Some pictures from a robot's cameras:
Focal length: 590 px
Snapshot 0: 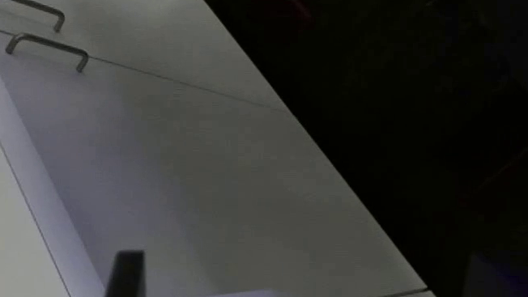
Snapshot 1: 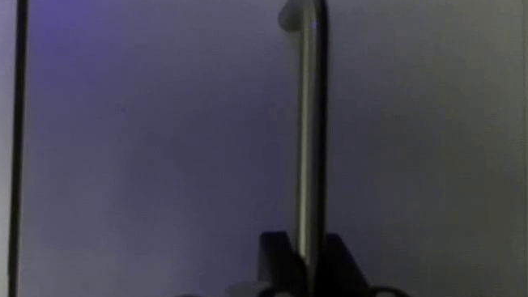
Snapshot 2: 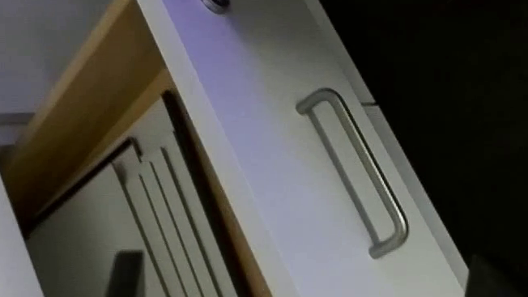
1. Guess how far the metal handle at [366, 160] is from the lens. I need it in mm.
It's 369 millimeters away.
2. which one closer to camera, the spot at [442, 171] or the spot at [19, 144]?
The spot at [19, 144] sits closer.
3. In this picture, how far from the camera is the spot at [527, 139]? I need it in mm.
1013 millimeters.
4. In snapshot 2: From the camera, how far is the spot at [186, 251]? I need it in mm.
About 506 millimeters from the camera.
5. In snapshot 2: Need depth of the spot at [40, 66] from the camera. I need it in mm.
Somewhere near 597 millimeters.
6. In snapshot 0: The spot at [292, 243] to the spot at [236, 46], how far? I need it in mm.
It comes to 676 millimeters.
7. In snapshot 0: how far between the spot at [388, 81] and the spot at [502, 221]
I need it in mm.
Approximately 342 millimeters.
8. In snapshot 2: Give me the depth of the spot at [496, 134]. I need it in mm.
Close to 1041 millimeters.
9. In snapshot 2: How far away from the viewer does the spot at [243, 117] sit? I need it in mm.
About 348 millimeters.
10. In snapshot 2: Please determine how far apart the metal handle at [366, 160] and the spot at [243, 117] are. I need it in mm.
My estimate is 80 millimeters.
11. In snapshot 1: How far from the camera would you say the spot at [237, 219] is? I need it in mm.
174 millimeters or so.
